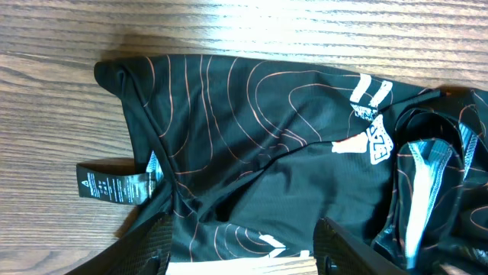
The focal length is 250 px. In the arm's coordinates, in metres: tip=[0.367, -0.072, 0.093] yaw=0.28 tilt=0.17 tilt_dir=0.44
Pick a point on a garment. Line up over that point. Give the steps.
Garment: pixel (290, 143)
Spot straight below the gripper: (224, 142)
Offset right in the picture ≈ 0.048 m
Offset up in the picture ≈ -0.009 m
Picture right, in the arm's axes = (cos(yaw), sin(yaw)) = (cos(0.28), sin(0.28)) = (0.961, 0.276)
Picture up, in the arm's axes = (-sin(yaw), cos(yaw)) = (-0.276, 0.961)
Move = offset right × picture right + offset up × picture up = 0.048 × (0.961, 0.276) + (-0.009) × (-0.276, 0.961) = (0.049, 0.005) m
Goal = tip + move = (0.367, -0.072) + (0.049, 0.005) = (0.416, -0.067) m
Distance to move = √(0.049² + 0.005²) = 0.049 m
Lined up before the move (within 0.02 m)? 0.049 ≥ 0.02, so no
